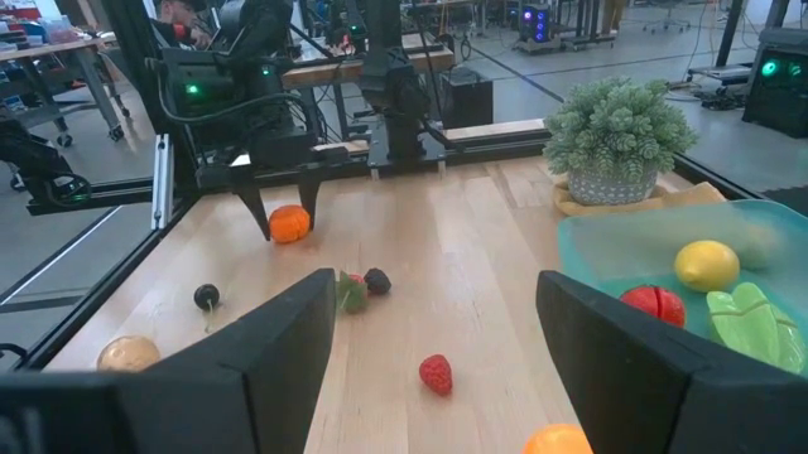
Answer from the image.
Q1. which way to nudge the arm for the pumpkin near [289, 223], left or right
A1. left

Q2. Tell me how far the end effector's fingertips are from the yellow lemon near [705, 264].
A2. 32.8 centimeters

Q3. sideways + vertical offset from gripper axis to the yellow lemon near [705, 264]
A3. 23.8 centimeters right / 9.3 centimeters down

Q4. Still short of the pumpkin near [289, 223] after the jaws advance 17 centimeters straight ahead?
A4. yep

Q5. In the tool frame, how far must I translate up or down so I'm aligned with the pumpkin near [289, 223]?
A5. 12.2 centimeters down

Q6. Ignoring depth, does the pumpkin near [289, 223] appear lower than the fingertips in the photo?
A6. nope

